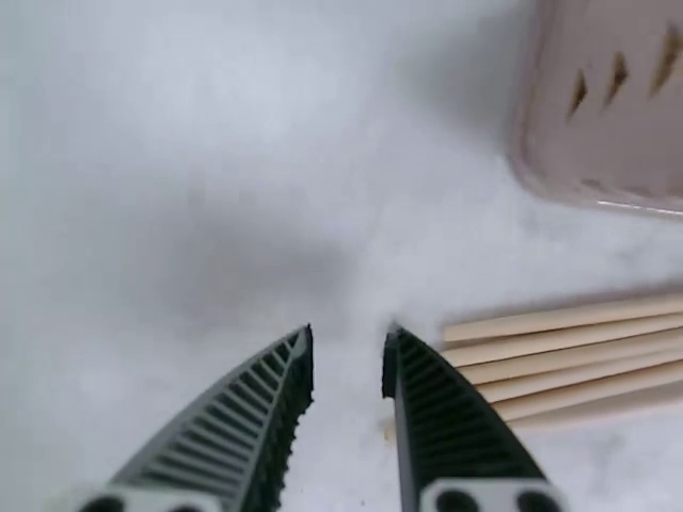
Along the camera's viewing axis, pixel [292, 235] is 6 in out.
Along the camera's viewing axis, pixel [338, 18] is 5 in out.
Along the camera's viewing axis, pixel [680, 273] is 6 in out.
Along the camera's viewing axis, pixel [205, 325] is 6 in out.
